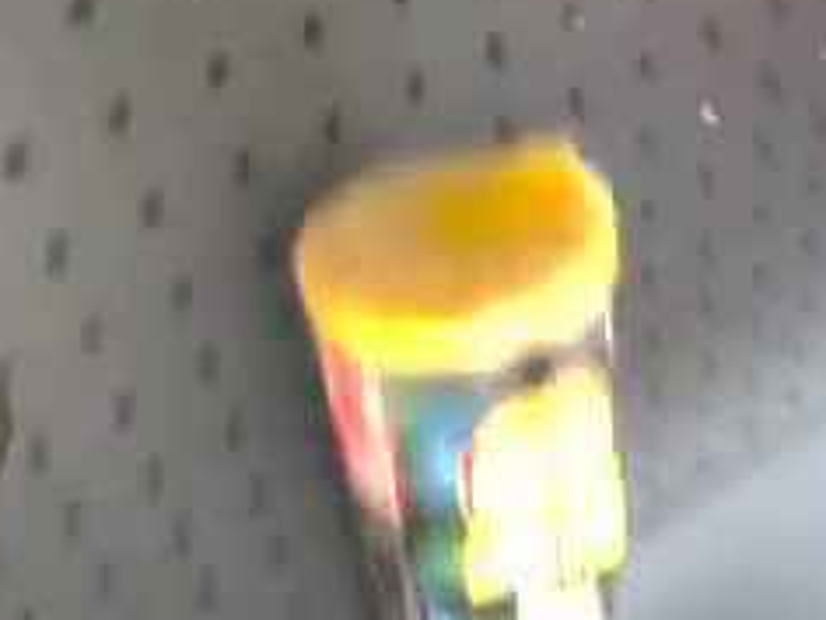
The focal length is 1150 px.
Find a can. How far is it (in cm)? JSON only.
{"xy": [456, 243], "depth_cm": 25.7}
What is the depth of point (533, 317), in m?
0.24
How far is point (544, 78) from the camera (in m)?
0.32
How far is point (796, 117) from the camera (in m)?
0.38
